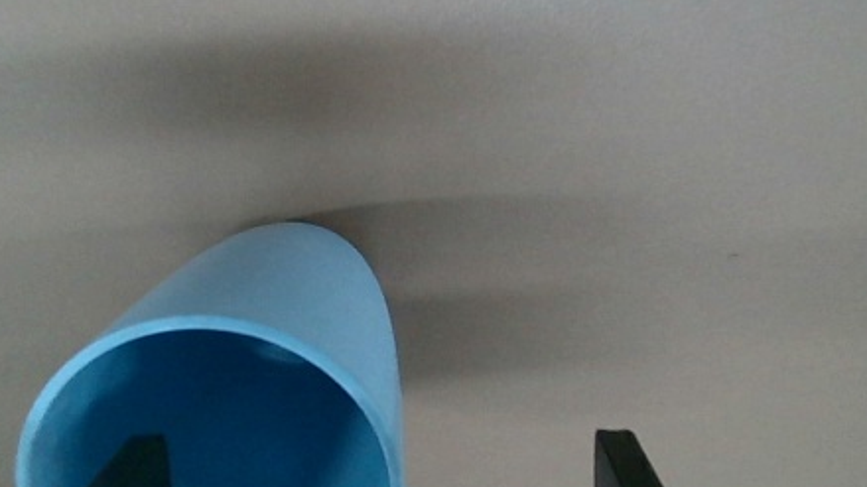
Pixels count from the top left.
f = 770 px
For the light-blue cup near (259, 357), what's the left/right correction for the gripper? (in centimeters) Roughly 4.7 centimeters left for the light-blue cup near (259, 357).
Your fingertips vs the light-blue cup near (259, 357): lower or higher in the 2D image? The fingertips are lower in the 2D image.
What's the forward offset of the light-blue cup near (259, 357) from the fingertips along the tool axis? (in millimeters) 92 millimeters ahead.
